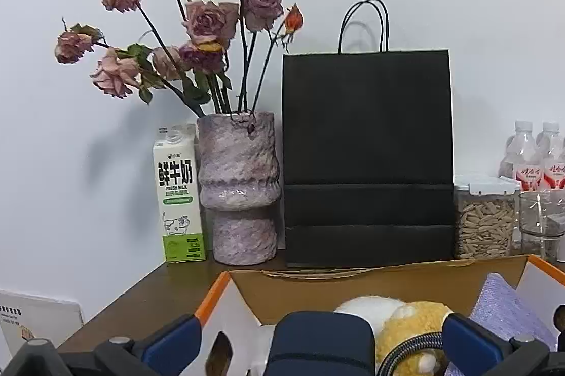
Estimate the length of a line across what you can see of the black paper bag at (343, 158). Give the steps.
True size ≈ 25.4 cm
Opposite edges: (283, 161), (452, 154)
Size in pixels = √((452 - 283)² + (161 - 154)²) = 169 px
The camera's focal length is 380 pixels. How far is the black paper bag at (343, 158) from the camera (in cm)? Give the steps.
Depth = focal length · true size / size in pixels = 380 · 25.4 / 169 = 57.1 cm
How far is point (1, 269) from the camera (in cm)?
81.5
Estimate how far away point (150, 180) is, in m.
0.707
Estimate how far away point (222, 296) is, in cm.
33.2
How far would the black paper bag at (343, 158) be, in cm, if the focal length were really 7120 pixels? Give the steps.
Depth = focal length · true size / size in pixels = 7120 · 25.4 / 169 = 1070.1 cm
